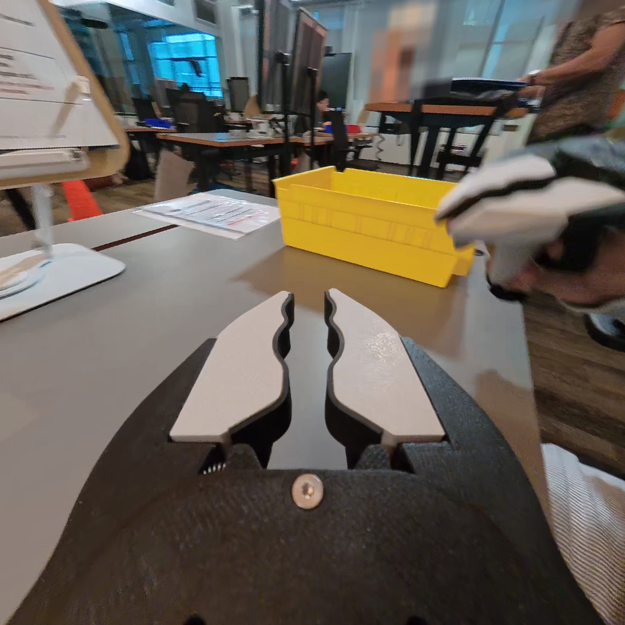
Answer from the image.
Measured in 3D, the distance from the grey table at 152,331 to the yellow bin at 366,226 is 11.4 inches.
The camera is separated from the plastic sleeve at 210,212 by 23.3 inches.
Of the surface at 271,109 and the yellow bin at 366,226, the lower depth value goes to the yellow bin at 366,226.
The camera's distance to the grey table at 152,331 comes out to 10.6 inches.
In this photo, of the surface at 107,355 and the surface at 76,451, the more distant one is the surface at 107,355.
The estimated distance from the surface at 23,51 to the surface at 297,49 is 45.2 inches.
